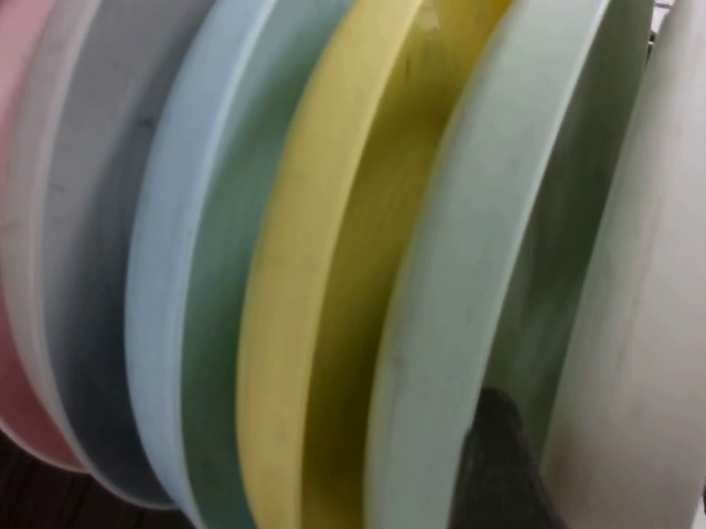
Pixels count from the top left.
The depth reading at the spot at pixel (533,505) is 8 cm.
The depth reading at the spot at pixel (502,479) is 8 cm.
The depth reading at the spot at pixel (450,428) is 9 cm.
